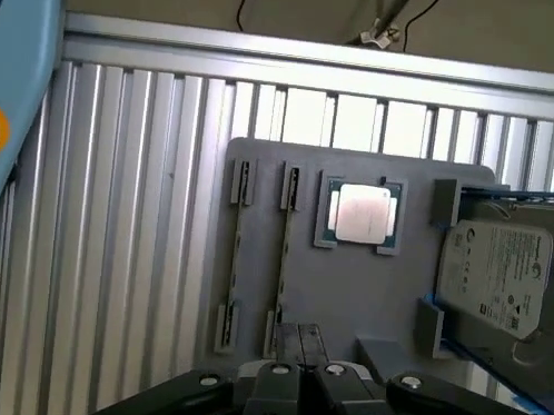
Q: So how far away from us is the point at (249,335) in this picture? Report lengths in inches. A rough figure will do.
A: About 13in from the camera.
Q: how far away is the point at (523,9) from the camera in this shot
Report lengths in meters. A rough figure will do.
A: The point at (523,9) sits about 1.19m away.
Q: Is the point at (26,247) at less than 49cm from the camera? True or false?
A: True
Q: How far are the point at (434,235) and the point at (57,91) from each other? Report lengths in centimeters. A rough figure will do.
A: Around 31cm.
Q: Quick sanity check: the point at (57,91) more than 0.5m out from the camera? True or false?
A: False
